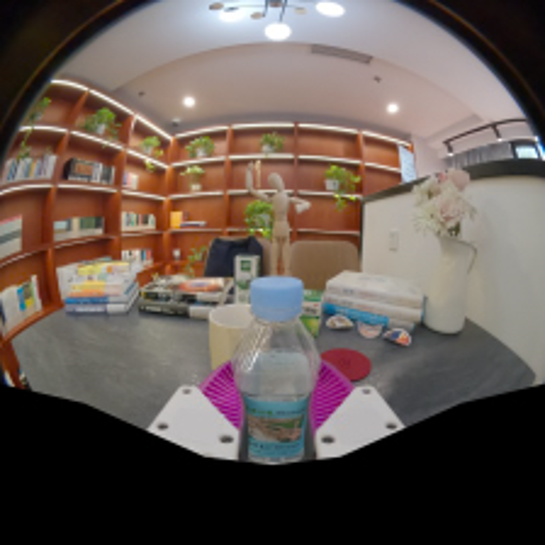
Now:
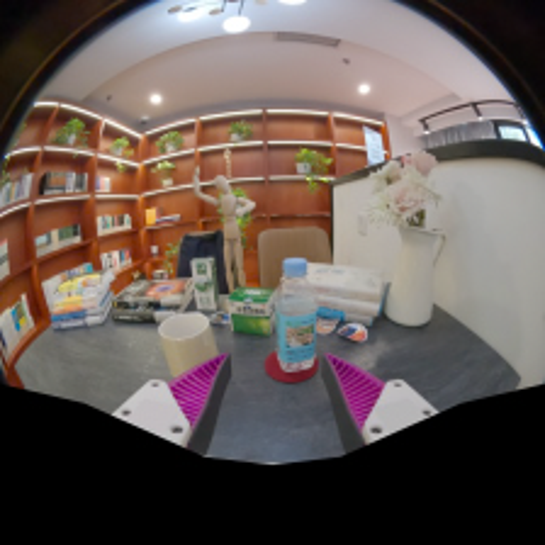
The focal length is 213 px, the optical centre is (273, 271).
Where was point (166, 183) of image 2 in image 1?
[194, 188]
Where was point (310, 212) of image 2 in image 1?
[336, 230]
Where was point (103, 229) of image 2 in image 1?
[126, 226]
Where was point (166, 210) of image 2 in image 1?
[192, 215]
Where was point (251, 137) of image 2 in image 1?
[282, 150]
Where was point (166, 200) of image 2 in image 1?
[193, 205]
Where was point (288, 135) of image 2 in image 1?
[318, 150]
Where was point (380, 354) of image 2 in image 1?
[424, 356]
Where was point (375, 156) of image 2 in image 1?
[408, 175]
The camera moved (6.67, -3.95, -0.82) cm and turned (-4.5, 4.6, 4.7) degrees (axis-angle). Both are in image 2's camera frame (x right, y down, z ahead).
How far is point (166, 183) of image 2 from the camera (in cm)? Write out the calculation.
Match in image 1: (194, 188)
Lens distortion: too large to triangulate
Depth ≈ 222.8 cm
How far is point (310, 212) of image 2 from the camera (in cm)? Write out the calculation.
Match in image 1: (336, 230)
Lens distortion: small
Without the rotation = (336, 230) rotated by (4.5, -4.6, -4.7) degrees = (315, 209)
Disparity in x = 315 − 310 = 5 px, too small to triangulate
Depth ≈ 247.9 cm
